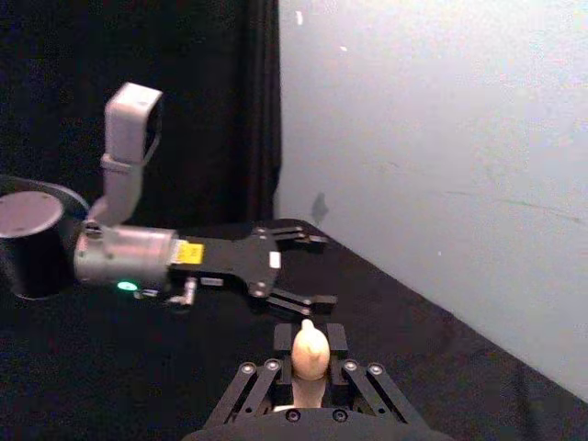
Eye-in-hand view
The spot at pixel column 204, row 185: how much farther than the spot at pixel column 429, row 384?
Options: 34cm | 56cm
56cm
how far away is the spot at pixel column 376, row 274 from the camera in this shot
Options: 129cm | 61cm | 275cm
61cm
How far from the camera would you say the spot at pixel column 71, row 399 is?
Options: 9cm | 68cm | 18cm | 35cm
35cm
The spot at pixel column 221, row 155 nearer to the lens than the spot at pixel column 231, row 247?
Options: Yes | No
No
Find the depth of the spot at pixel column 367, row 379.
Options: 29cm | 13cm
13cm
